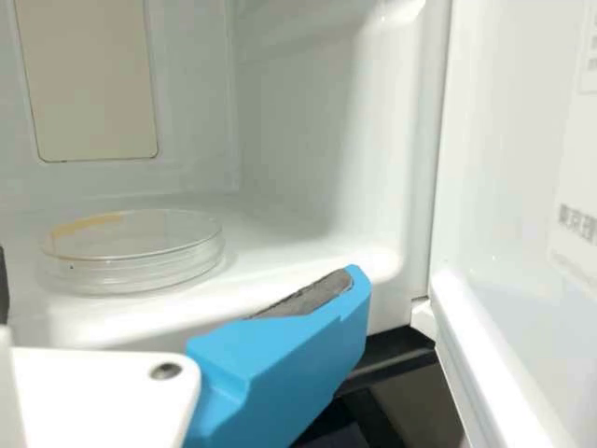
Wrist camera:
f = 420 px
Query: Going by depth from the camera, is the surface at (24, 108) the nearer one relative to the surface at (280, 270)? Reply YES or NO.
Result: NO.
Query: How far away from the viewer does the surface at (312, 185) sit, in meters? Roughly is fine.
Result: Around 0.32 m.
Query: From the camera, how far is the surface at (242, 71), in meters? Roughly is fine.
Result: Around 0.41 m.
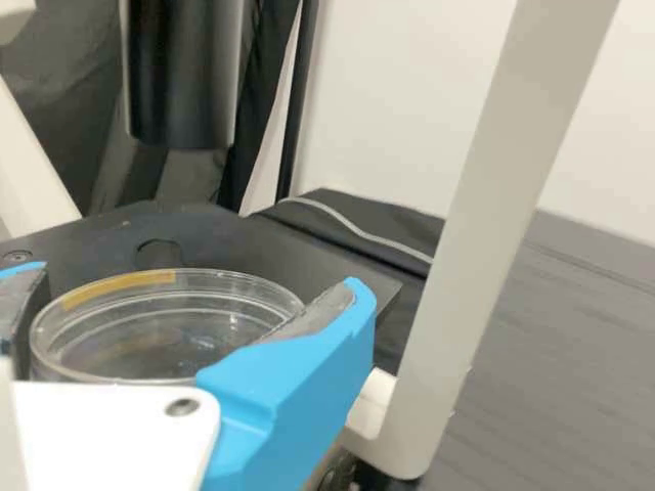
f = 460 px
Query: Going by depth from the camera, is the surface at (535, 289) the nearer one relative to the surface at (608, 72)? Reply YES or NO.
Result: YES.
Query: How far away from the viewer does the surface at (564, 421) sit, in meters? Roughly is fine.
Result: Around 0.25 m.
Query: From the camera, how far is the surface at (519, 185), in meters? Roughly is fine.
Result: Around 0.14 m.
